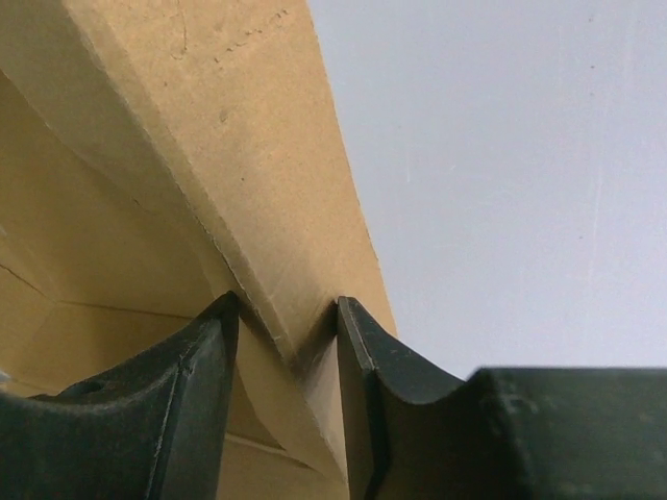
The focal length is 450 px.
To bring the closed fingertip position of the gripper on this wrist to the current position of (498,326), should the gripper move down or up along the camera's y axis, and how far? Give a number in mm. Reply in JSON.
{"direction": "down", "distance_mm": 71}

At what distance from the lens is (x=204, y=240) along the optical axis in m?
0.108

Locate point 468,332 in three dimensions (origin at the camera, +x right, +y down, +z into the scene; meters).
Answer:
(0.164, 0.102, 0.565)

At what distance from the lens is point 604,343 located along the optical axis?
479 millimetres

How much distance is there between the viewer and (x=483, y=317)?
54.5 cm

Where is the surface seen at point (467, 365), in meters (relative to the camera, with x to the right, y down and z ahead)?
(0.170, 0.147, 0.587)

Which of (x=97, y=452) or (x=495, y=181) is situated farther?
(x=495, y=181)

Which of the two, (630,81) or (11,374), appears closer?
(11,374)

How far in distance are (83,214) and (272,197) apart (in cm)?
18.5

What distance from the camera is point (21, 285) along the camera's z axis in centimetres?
28.9

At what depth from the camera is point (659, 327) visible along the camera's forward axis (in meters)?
0.444

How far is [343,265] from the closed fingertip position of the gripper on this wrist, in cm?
2.2

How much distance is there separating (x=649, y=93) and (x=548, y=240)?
6.01 inches

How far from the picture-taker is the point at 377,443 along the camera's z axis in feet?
0.214

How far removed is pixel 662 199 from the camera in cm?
40.0

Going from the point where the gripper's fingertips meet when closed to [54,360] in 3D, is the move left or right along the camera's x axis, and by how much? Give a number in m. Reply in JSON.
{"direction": "left", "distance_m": 0.160}

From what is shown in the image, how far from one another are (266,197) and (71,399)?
68mm

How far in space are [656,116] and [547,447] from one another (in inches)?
17.40

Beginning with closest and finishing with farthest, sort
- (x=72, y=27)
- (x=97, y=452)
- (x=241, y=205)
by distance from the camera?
(x=97, y=452), (x=72, y=27), (x=241, y=205)

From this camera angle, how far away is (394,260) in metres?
0.583

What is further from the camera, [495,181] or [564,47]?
[495,181]

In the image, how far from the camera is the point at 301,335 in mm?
133

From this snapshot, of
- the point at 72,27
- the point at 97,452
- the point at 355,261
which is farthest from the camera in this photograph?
the point at 355,261

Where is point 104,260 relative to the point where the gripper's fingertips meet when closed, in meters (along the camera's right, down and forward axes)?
(-0.124, -0.011, 0.117)

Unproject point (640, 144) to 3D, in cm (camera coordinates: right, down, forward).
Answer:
(25.7, -8.9, 39.2)

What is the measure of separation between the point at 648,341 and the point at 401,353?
471 millimetres

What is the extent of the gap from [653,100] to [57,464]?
1.506ft
